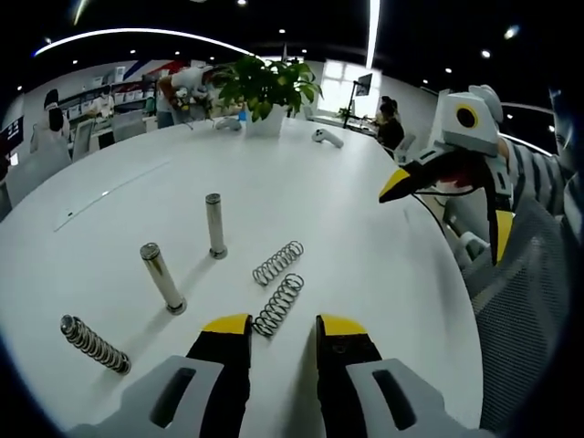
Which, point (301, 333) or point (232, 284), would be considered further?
point (232, 284)

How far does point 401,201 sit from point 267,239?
300 millimetres

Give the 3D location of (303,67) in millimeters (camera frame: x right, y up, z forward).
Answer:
(53, 541, 483)

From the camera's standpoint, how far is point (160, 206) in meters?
0.21

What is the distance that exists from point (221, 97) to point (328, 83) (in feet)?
17.21

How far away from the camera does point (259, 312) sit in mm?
128

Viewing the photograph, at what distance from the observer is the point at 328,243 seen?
7.94 inches

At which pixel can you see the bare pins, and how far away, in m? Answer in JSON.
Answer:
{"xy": [162, 276], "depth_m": 0.092}

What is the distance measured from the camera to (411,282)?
16.7cm

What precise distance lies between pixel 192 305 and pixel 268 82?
65.1 cm

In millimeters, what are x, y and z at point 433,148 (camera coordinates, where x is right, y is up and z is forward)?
(184, 100, 176)

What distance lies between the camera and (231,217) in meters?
0.22

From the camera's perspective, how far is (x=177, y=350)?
0.09 m

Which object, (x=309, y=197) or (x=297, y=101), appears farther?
(x=297, y=101)

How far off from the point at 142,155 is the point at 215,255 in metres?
0.47

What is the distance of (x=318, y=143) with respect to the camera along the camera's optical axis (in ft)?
2.20

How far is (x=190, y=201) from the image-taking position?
0.23m

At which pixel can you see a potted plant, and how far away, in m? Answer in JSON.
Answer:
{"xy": [269, 87], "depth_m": 0.510}

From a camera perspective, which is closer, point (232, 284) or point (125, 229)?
point (232, 284)
